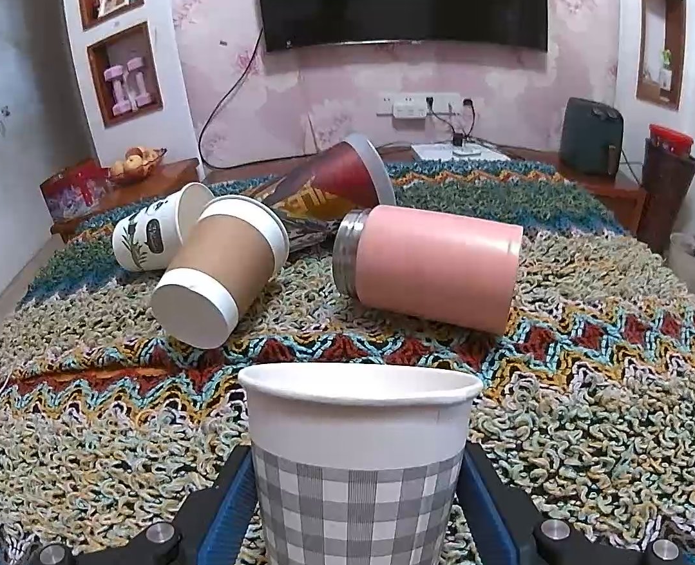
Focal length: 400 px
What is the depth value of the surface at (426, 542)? 3.3 inches
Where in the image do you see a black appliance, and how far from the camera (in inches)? (591, 136), 49.2 inches
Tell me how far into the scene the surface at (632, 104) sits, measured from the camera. 51.2 inches
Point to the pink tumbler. (431, 265)
